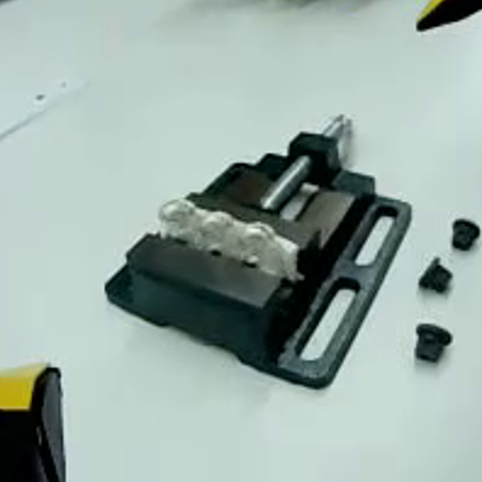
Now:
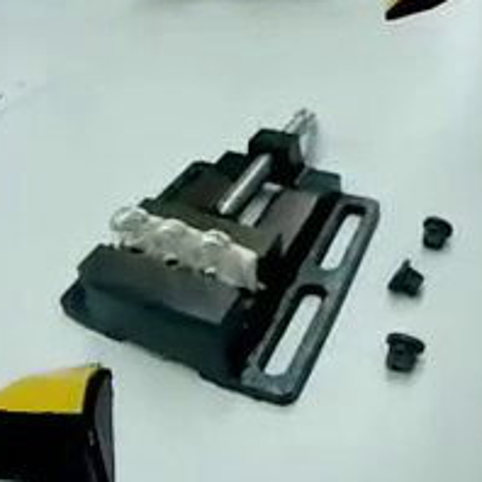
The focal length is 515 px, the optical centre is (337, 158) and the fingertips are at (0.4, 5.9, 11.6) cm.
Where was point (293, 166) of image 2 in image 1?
[330, 169]
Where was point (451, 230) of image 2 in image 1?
[479, 231]
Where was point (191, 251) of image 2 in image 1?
[235, 242]
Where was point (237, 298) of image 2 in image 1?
[277, 287]
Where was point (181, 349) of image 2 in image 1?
[222, 334]
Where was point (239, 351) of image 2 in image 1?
[278, 337]
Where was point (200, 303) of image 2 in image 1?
[243, 290]
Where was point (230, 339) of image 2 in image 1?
[269, 326]
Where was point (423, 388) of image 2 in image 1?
[450, 376]
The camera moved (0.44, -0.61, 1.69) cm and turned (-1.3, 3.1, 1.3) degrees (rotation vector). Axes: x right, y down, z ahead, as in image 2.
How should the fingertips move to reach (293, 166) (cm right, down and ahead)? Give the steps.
Same point in image 1: (330, 169)
Lens distortion: small
Without the rotation = (330, 169) rotated by (1.3, -3.1, -1.3) degrees = (302, 158)
Disparity in x = 302 - 293 = 9 px, too small to triangulate
Estimated depth ≈ 31.0 cm
Right of the camera = (x - centre x) * depth / focal length = (293 - 337) * 31.0 / 515 = -2.6 cm
Down from the camera = (y - centre y) * depth / focal length = (166 - 158) * 31.0 / 515 = 0.5 cm
Offset = (right, down, depth) - fingertips = (-2.6, 0.5, 31.0) - (0.4, 5.9, 11.6) = (-3.0, -5.4, 19.4) cm
Would closing now pinch that exact spot? no
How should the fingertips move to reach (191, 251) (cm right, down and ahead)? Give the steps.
Same point in image 1: (235, 242)
Lens distortion: too large to triangulate
Estimated depth ≈ 22.0 cm
Right of the camera ≈ -6.5 cm
Down from the camera ≈ 4.2 cm
Offset = (right, down, depth) - fingertips = (-6.5, 4.2, 22.0) - (0.4, 5.9, 11.6) = (-6.9, -1.7, 10.4) cm
Would closing now pinch that exact spot? no
